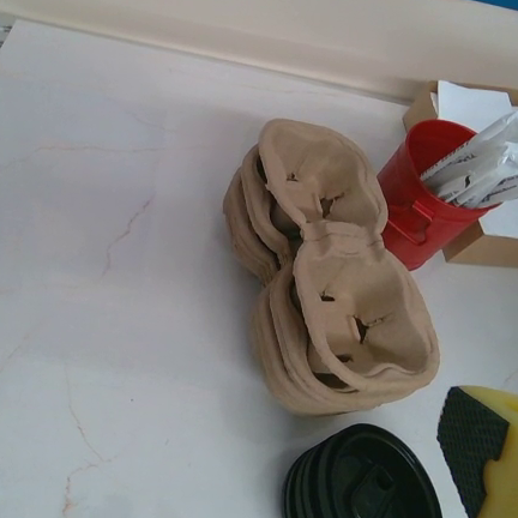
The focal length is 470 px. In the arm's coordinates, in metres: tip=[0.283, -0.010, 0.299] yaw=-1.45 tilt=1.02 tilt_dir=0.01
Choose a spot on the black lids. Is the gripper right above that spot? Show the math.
Black lids: at (363, 476)
Going straight down, the gripper lands at: (133, 499)
Gap right in the image ≈ 0.155 m
Gap up in the image ≈ 0.011 m
Image right, in the arm's axes = (cos(yaw), sin(yaw)) = (cos(-1.45), sin(-1.45)) = (0.121, -0.993)
Image up, in the arm's axes = (-sin(yaw), cos(yaw)) = (0.993, 0.121)
Move = gap right × image right + gap up × image up = 0.155 × (0.121, -0.993) + 0.011 × (0.993, 0.121) = (0.030, -0.153) m
Target = tip + move = (0.283, -0.010) + (0.030, -0.153) = (0.313, -0.163) m
Distance to move = √(0.030² + (-0.153)²) = 0.156 m
Lined up (within 0.02 m)? 0.156 ≥ 0.02, so no
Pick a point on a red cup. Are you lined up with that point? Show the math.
Red cup: at (423, 194)
Going straight down, the gripper lands at: (133, 499)
Gap right in the image ≈ 0.210 m
Gap up in the image ≈ 0.207 m
Image right, in the arm's axes = (cos(yaw), sin(yaw)) = (cos(-1.45), sin(-1.45)) = (0.121, -0.993)
Image up, in the arm's axes = (-sin(yaw), cos(yaw)) = (0.993, 0.121)
Move = gap right × image right + gap up × image up = 0.210 × (0.121, -0.993) + 0.207 × (0.993, 0.121) = (0.231, -0.183) m
Target = tip + move = (0.283, -0.010) + (0.231, -0.183) = (0.514, -0.193) m
Distance to move = √(0.231² + (-0.183)²) = 0.295 m
Lined up (within 0.02 m)? 0.295 ≥ 0.02, so no
